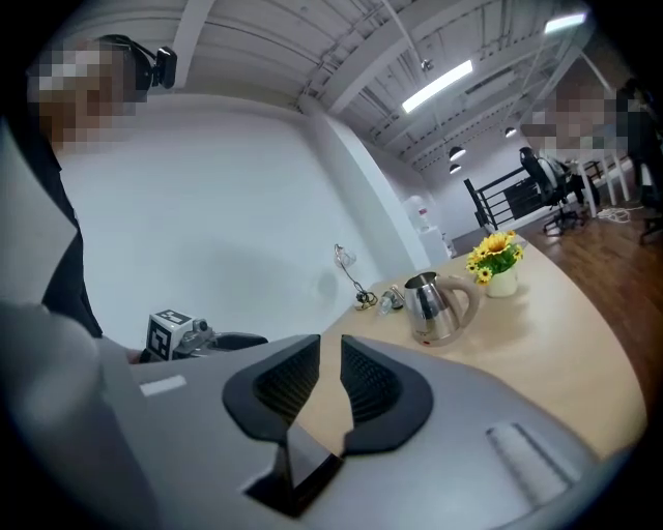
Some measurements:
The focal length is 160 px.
Estimate how far from the lens point 345,201 is. Report lengths in centimetres. Answer in a sentence. Point 345,201 has a depth from the camera of 137.5 cm.
Estimate how far from the lens the teapot near 434,307 is. Report lengths in centimetres. Answer in a sentence. The teapot near 434,307 has a depth from the camera of 33.7 cm.
Estimate how far from the lens point 296,224 is. Report lengths in centimetres. Answer in a sentence. Point 296,224 has a depth from the camera of 95.0 cm.
Estimate how far from the lens point 274,243 is. Report lengths in centimetres. Answer in a sentence. Point 274,243 has a depth from the camera of 81.3 cm.
Estimate how far from the lens point 428,189 is. Report lengths in centimetres. Answer in a sentence. Point 428,189 has a depth from the camera of 451.5 cm.
Estimate how far from the lens point 227,246 is. Report lengths in centimetres. Answer in a sentence. Point 227,246 has a depth from the camera of 65.3 cm.
From where this photo was taken, how far away is point 265,241, in centimetres? Answer in a sentence. From the look of it, point 265,241 is 78.6 cm from the camera.
